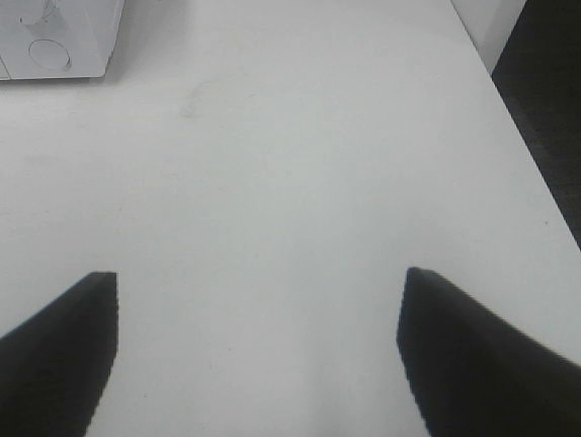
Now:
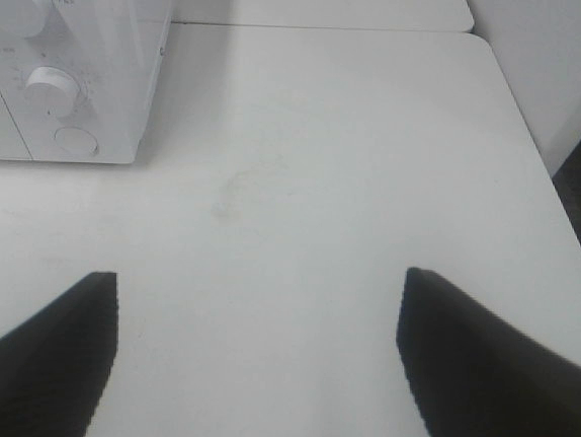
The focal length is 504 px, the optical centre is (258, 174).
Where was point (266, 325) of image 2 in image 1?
[232, 196]
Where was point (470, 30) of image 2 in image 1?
out of view
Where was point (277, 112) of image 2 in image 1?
[237, 32]
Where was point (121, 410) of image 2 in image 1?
[107, 265]
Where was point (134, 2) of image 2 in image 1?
out of view
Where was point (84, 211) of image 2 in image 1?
[62, 121]
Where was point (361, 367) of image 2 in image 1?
[316, 220]
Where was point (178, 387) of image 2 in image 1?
[156, 246]
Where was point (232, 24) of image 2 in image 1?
out of view
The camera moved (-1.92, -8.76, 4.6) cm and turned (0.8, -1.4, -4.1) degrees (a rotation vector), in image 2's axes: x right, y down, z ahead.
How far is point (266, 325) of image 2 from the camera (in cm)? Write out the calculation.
Same point in image 1: (232, 196)
Lens distortion: small
With the camera's turn undone = (232, 196) rotated by (-0.8, 1.4, 4.1) degrees = (243, 202)
Parallax in y = 202 - 325 = -123 px
Pixels from centre = 202 - 174 = 28 px
Depth = (focal length * move down - pixels from centre * move ahead) / parallax = (504 * (-8.76) - 28 * 4.6) / (-123) = (-4415.04 - 128.8) / (-123) = -4543.84 / (-123) = 36.9 cm
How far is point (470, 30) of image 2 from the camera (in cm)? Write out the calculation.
Same point in image 1: out of view, so can't triangulate
Estimated depth ≈ 63.3 cm
